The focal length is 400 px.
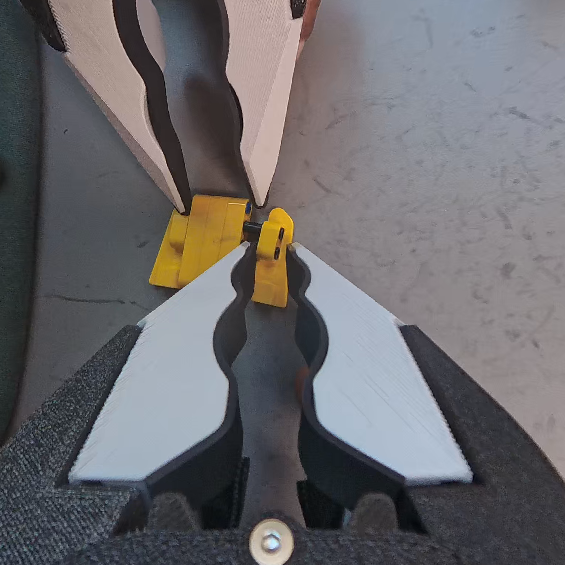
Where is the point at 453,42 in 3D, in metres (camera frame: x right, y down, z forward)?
(0.064, -0.090, 0.152)

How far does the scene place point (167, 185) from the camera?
0.149 metres

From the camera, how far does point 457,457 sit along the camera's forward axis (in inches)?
2.62

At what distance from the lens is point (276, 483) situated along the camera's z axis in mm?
149

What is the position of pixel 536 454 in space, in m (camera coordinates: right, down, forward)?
(0.042, 0.029, 0.067)

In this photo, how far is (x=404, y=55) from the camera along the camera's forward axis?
156 mm

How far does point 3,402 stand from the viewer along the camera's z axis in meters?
0.180

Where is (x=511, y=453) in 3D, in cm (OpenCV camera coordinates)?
(3.9, 2.9, 6.7)

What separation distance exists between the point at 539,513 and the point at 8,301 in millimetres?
206

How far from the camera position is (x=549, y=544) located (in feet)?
0.182

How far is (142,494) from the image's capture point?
61 millimetres

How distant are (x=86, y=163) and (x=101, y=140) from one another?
0.043 ft

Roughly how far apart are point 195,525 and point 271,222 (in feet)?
0.359

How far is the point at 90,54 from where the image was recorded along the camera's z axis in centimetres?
12.1

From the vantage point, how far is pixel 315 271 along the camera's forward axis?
4.56 inches
